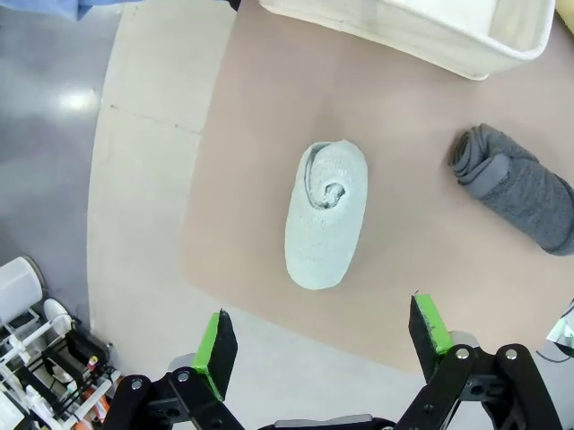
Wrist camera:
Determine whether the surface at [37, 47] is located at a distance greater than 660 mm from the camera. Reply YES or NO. YES
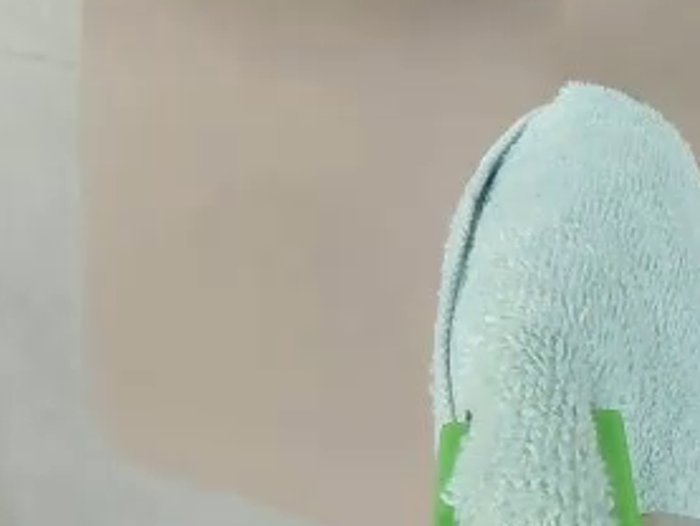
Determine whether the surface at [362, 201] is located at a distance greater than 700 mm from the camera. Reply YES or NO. NO
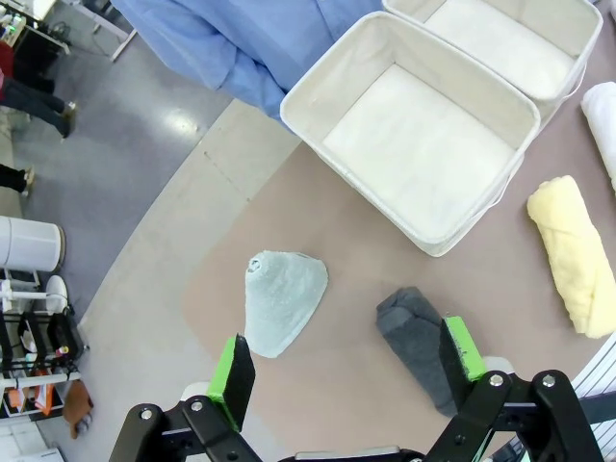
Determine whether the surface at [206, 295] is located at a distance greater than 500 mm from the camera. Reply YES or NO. YES
